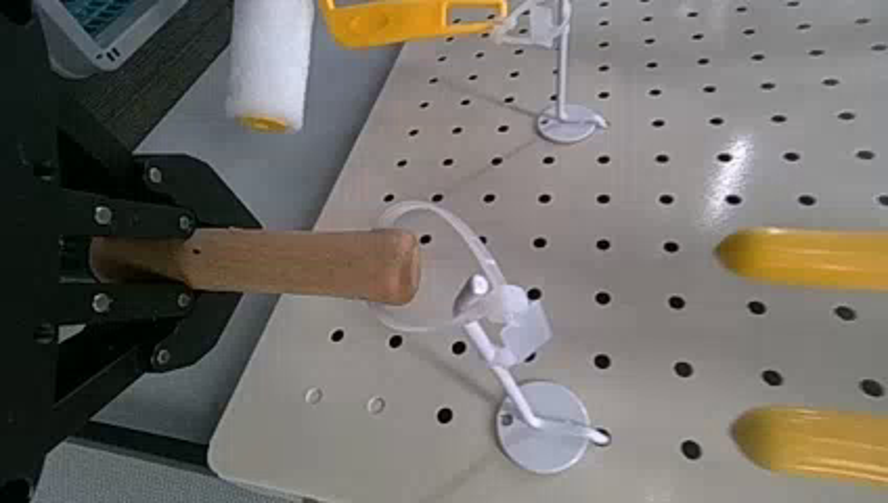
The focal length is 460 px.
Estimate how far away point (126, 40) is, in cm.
25.6
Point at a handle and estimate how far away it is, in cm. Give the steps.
Position in the image: (824, 258)
Opposite edges: (801, 284), (803, 232)
Apparent size = √((803 - 801)² + (284 - 232)²) = 52 px
True size ≈ 1.0 cm
Distance = focal length × true size / apparent size = 460 × 1.0 / 52 = 8.8 cm
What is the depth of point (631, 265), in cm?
19.9
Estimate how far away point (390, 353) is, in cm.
19.7
